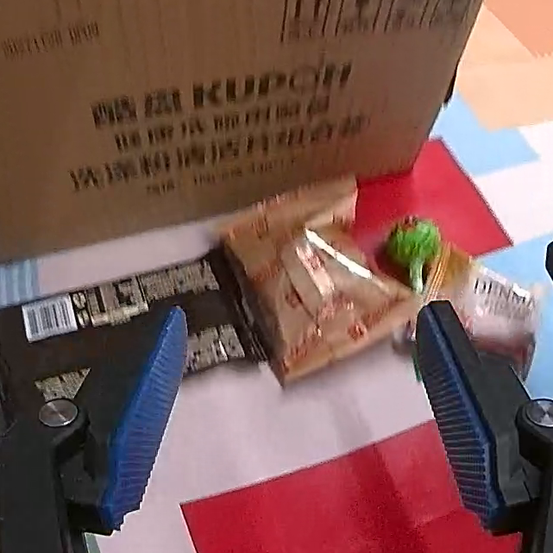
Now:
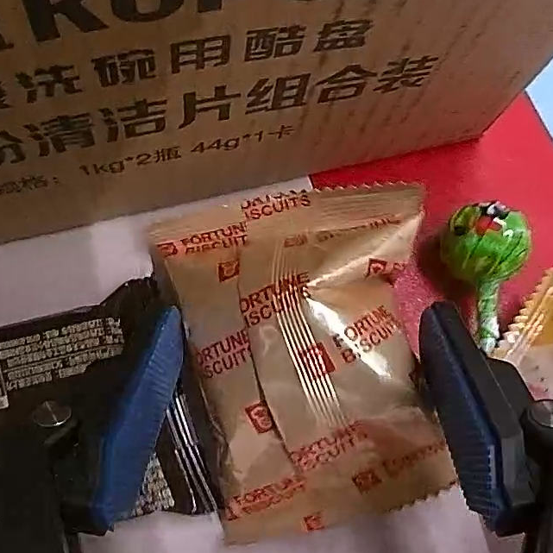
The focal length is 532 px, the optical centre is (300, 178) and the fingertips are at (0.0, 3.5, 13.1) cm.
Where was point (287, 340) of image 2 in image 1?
[301, 256]
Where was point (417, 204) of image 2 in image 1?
[354, 189]
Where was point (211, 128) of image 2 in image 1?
[259, 156]
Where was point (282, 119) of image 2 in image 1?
[292, 151]
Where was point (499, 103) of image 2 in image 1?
[412, 140]
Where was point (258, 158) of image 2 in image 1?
[281, 173]
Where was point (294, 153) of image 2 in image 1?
[300, 174]
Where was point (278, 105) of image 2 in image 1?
[290, 144]
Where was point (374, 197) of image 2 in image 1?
[341, 188]
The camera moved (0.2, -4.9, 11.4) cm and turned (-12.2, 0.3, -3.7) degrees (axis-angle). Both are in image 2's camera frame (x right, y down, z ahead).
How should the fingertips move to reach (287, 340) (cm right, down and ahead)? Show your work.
Same point in image 1: (301, 256)
Lens distortion: small
Without the rotation = (301, 256) rotated by (12.2, -0.3, 3.7) degrees = (297, 142)
Shift in y = 142 - 340 = -198 px
Pixels from centre = 142 - 178 = -36 px
Depth = (focal length * move down - pixels from centre * move ahead) / shift = (532 * (-4.9) - (-36) * 11.4) / (-198) = (-2606.8 - (-410.4)) / (-198) = -2196.4 / (-198) = 11.1 cm
Right of the camera = (x - centre x) * depth / focal length = (287 - 300) * 11.1 / 532 = -0.3 cm
Down from the camera = (y - centre y) * depth / focal length = (340 - 178) * 11.1 / 532 = 3.4 cm
From the fingertips = (right, down, depth) - fingertips = (-0.3, 3.4, 11.1) - (0.0, 3.5, 13.1) = (-0.3, -0.1, -2.0) cm
Is that point where the fingertips would close? yes
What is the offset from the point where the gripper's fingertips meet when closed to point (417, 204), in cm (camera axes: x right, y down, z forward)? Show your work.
Same point in image 1: (354, 189)
Lens distortion: small
Without the rotation = (354, 189) rotated by (12.2, -0.3, 3.7) degrees = (355, 78)
Shift in y = 78 - 204 = -126 px
Pixels from centre = 78 - 178 = -100 px
Depth = (focal length * move down - pixels from centre * move ahead) / shift = (532 * (-4.9) - (-100) * 11.4) / (-126) = (-2606.8 - (-1140)) / (-126) = -1466.8 / (-126) = 11.6 cm
Right of the camera = (x - centre x) * depth / focal length = (417 - 300) * 11.6 / 532 = 2.6 cm
Down from the camera = (y - centre y) * depth / focal length = (204 - 178) * 11.6 / 532 = 0.6 cm
From the fingertips = (right, down, depth) - fingertips = (2.6, 0.6, 11.6) - (0.0, 3.5, 13.1) = (2.6, -2.9, -1.5) cm
Is that point where the fingertips would close? no
